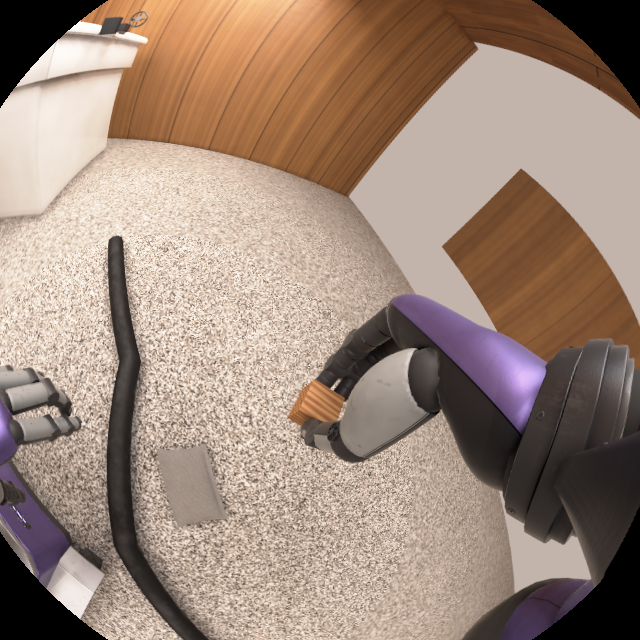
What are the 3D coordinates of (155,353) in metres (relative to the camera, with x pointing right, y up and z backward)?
(-0.501, -0.102, -0.576)

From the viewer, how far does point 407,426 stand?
0.12 m

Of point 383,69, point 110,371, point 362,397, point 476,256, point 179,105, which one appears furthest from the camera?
point 476,256

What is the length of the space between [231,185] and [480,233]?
4546mm

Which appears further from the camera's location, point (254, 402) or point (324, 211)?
point (324, 211)

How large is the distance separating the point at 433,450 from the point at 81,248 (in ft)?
6.09

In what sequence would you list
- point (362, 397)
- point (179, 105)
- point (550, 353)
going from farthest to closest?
point (550, 353), point (179, 105), point (362, 397)

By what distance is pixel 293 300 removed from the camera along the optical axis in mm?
1025

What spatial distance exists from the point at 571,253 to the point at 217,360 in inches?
198.23

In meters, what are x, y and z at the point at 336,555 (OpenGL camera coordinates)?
(0.053, -0.763, -0.469)

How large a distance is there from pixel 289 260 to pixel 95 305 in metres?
0.93

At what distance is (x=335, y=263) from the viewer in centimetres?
140.5

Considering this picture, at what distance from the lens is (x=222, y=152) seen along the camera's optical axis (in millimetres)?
1575

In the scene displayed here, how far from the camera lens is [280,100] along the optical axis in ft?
4.29

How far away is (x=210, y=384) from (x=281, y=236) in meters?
0.94

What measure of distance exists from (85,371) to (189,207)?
95.0cm

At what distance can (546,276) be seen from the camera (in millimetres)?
2605

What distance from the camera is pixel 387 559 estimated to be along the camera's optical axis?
20.04 inches

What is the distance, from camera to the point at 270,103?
1.31 metres

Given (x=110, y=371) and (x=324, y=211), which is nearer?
(x=110, y=371)

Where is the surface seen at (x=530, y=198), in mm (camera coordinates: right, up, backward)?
(3987, 2302, -2636)

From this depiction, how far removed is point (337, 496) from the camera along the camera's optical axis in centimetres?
61.4
